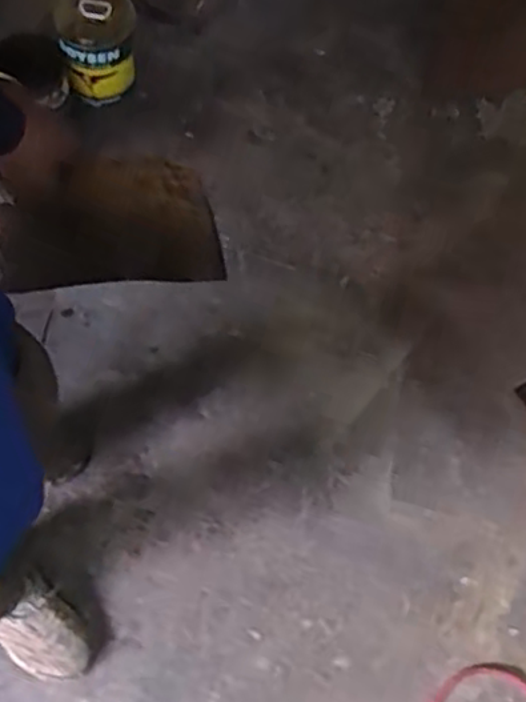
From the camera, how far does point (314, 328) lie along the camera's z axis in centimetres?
161.0

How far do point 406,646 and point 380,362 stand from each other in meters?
0.517

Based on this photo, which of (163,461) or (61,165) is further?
(163,461)

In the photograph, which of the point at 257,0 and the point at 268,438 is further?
the point at 257,0

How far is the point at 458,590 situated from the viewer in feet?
4.817

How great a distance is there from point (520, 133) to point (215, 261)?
1322 millimetres

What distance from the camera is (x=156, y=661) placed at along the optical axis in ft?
4.463

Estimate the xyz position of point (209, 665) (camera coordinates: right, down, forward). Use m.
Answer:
(-0.090, 0.525, 1.376)

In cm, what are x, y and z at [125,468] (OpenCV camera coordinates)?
(-25.5, 21.7, 149.3)

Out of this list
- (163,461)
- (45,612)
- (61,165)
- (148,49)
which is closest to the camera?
(61,165)

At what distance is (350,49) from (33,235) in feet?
4.186

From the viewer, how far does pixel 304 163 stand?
68.81 inches

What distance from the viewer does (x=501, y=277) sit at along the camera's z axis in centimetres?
173.7

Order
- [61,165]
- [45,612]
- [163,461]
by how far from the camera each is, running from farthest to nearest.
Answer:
[163,461]
[45,612]
[61,165]

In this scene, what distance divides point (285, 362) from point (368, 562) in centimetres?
40.0

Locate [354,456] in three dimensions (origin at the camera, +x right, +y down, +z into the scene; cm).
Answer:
(17.3, 19.8, 154.4)

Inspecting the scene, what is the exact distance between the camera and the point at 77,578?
1407 millimetres

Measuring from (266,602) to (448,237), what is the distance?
0.865m

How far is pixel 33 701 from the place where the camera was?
4.322 feet

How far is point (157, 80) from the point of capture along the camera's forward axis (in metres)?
1.818

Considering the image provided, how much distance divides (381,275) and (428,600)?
2.139 ft

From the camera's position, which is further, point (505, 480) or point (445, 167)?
point (445, 167)

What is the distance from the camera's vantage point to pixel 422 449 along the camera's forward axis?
5.104 feet
